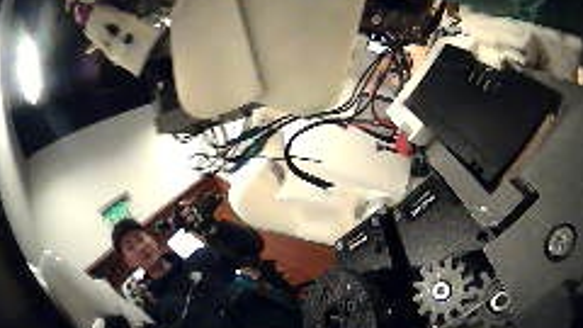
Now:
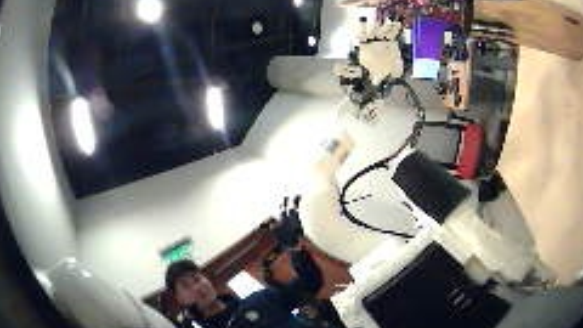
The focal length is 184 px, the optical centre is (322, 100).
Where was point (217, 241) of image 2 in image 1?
[155, 198]
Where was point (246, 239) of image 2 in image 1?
[184, 196]
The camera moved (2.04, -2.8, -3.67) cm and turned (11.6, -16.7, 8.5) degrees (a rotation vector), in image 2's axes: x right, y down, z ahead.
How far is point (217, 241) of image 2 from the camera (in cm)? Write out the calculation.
In image 1: (155, 198)
Lens distortion: too large to triangulate
Depth by eye ≈ 127.0 cm
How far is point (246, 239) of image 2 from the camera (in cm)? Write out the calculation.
In image 1: (184, 196)
Lens distortion: too large to triangulate
Depth by eye ≈ 134.0 cm
